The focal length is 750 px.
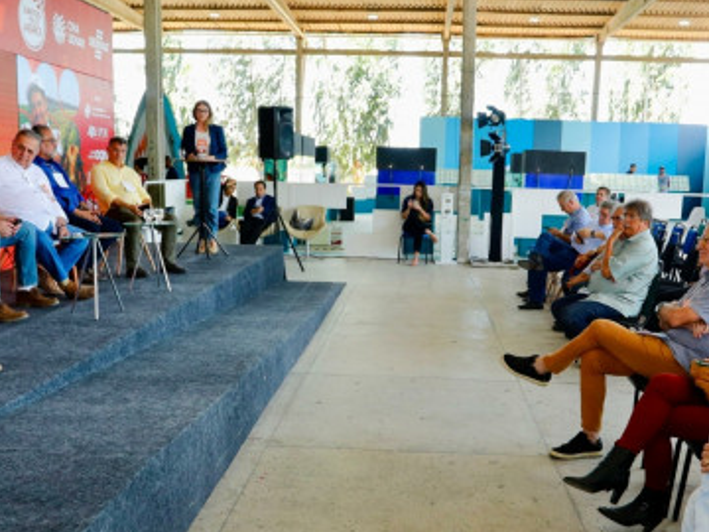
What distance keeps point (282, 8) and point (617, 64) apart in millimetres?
9210

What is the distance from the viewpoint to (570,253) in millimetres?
7002

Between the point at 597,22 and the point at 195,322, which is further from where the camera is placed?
the point at 597,22

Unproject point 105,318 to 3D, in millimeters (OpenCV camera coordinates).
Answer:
(-1408, 302, 4314)

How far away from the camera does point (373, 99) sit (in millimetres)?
20016

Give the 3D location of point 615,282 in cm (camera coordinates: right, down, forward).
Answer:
(163, 11, 464)

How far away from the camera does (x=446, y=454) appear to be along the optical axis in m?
3.37

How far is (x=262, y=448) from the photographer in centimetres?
345

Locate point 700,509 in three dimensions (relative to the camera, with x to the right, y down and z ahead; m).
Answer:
(0.89, 0.63, 1.89)

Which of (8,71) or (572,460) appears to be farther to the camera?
(8,71)

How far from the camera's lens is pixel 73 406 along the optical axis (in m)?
2.96

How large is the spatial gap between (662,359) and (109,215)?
407 cm

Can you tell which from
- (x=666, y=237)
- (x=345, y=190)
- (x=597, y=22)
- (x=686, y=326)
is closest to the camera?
(x=686, y=326)

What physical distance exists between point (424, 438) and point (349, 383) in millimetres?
1045

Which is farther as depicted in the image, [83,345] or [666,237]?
[666,237]

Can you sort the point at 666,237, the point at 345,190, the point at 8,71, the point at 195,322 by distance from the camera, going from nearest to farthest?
the point at 195,322 < the point at 8,71 < the point at 666,237 < the point at 345,190

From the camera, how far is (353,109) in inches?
790

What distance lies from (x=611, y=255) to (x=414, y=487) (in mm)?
2419

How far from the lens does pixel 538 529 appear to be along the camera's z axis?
265cm

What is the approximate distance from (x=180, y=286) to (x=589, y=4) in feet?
43.1

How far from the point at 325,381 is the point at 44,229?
2.02 metres

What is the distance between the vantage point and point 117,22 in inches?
709

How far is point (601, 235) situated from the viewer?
6.58 metres
